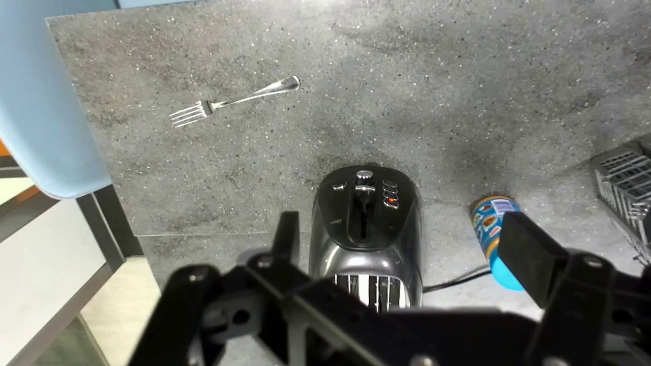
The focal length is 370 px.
What's the 3D distance the single button located at [338, 186] to the point at [115, 216]? Round it. Spell it out.

one hundred ninety-two centimetres

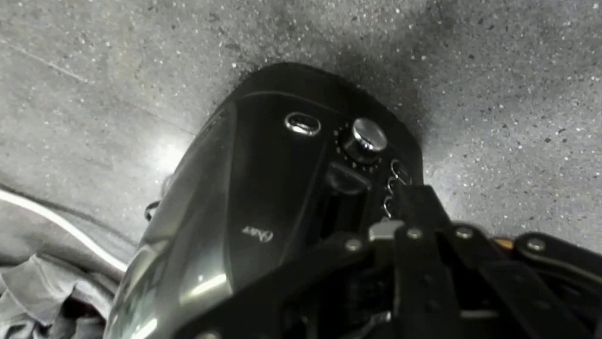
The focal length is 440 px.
What's the 3D distance the knob located at [369, 134] to the point at [327, 258]? Round it. Spell it out.

seventeen centimetres

